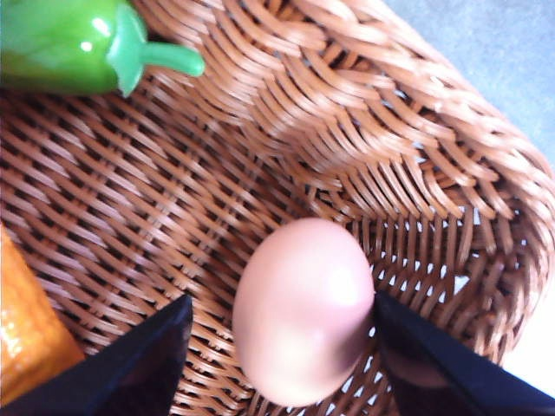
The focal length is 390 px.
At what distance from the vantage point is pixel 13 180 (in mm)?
125

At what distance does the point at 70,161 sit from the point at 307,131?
0.255ft

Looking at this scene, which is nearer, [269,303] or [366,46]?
[366,46]

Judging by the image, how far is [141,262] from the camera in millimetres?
138

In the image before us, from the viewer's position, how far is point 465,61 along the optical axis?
0.535 feet

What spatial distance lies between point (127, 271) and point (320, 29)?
10.1 centimetres

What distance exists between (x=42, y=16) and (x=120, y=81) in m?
0.021

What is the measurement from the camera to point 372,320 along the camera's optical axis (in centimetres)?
11.9

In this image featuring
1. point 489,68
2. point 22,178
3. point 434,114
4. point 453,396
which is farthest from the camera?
point 489,68

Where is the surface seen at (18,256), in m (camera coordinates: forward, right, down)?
(0.112, -0.076, 0.014)

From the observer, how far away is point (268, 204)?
5.76 inches

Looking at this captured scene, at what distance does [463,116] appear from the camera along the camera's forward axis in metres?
0.096

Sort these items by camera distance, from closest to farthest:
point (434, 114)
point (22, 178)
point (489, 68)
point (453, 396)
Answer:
point (453, 396) → point (434, 114) → point (22, 178) → point (489, 68)

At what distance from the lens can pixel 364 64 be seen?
3.79 inches

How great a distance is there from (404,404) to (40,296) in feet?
0.341

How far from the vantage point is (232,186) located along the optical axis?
0.465ft

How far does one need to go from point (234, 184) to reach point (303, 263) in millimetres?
46

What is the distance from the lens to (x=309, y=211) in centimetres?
15.0

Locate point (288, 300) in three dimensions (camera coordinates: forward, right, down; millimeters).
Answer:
(109, 0, 26)

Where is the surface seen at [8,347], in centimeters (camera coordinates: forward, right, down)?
(9.8, -7.0, 3.5)

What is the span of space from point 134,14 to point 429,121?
8.0 centimetres

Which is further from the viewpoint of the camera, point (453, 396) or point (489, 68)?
point (489, 68)
